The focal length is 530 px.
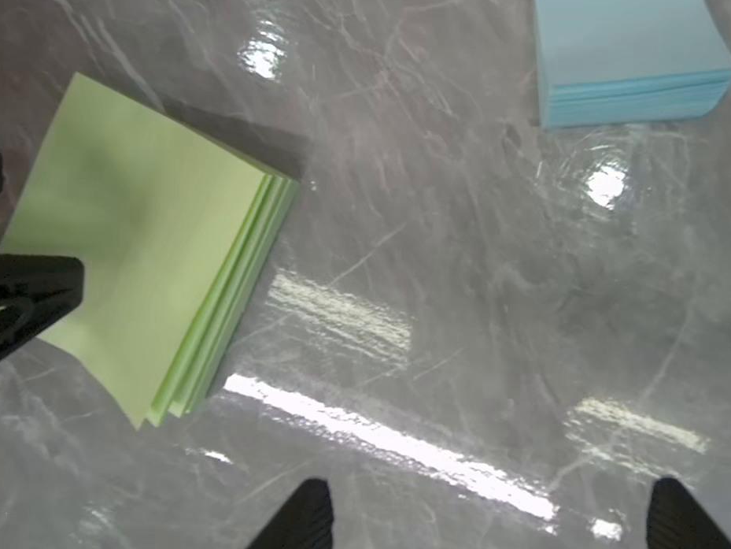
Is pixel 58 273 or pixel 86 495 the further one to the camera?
pixel 86 495

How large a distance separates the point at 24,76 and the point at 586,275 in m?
0.198

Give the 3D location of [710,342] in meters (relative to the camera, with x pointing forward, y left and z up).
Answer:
(0.156, -0.113, -0.022)

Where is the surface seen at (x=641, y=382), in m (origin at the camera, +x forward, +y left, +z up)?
(0.164, -0.091, -0.034)

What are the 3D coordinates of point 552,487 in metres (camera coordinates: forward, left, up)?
(0.175, -0.063, -0.066)

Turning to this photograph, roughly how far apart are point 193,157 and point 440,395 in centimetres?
10.5

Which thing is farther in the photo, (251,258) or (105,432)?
(105,432)

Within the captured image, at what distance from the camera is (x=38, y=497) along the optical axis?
219 mm

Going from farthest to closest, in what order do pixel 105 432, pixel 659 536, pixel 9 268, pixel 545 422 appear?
pixel 105 432
pixel 545 422
pixel 9 268
pixel 659 536

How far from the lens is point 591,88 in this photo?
0.429 feet

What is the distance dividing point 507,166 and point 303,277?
0.076m

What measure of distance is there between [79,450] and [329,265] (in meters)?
0.103

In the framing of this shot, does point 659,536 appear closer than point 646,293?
Yes

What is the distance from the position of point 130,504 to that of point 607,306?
0.564ft

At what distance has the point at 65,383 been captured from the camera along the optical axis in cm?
21.2

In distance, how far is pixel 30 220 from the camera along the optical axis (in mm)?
198

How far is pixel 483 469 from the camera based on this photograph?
0.591 ft

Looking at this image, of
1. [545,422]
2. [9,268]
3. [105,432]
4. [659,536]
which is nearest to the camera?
[659,536]

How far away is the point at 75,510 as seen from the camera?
21.7 cm

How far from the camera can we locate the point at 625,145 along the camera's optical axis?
0.156 meters

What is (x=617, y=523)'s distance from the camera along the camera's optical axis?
0.171 m

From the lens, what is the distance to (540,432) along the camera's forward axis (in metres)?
0.174

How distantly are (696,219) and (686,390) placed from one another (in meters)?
0.053
